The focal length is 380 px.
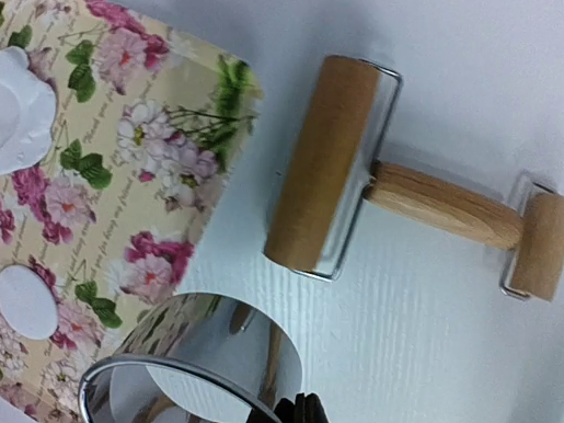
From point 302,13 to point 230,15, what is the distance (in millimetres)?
39

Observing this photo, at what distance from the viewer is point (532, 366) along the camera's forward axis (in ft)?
0.744

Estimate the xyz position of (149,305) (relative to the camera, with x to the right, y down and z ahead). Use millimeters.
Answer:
(-80, 56, 214)

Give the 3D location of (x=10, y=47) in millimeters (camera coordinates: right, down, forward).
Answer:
(-172, -104, 181)

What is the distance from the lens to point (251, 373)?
83 millimetres

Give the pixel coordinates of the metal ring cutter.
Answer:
(186, 386)

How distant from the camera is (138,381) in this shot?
107 mm

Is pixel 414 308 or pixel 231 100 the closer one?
pixel 231 100

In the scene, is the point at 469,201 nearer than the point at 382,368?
Yes

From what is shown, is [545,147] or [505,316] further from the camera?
[505,316]

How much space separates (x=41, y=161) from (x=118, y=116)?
0.196ft

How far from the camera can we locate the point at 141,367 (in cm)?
10.9

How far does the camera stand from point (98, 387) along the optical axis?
87mm

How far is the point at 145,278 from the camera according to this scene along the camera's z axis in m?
0.211

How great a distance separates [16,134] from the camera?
0.606ft

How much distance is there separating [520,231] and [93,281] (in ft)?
0.826

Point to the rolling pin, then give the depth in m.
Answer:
(415, 196), 0.180 m

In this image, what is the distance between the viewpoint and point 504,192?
0.202m

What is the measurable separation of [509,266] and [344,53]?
0.503 feet
